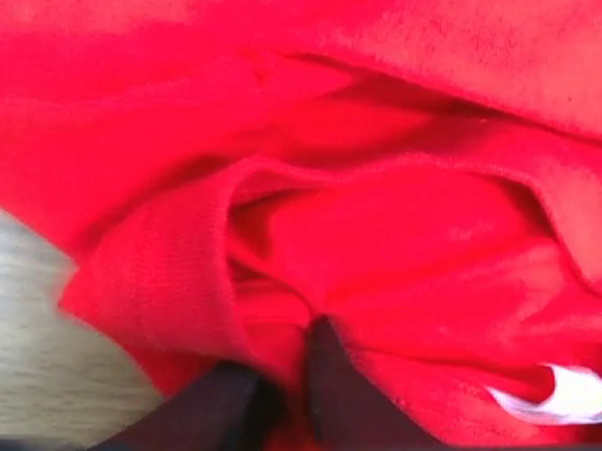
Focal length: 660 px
Q1. Along the approach vector, what's the offset from the TCP to the red shirt seen at x=450, y=86? Measure in mm. A rough figure will do. Tell me briefly.
A1. Around 28 mm to go.

Q2. The red shirt seen at x=450, y=86 on the left side of the tool? True or false?
A2. false

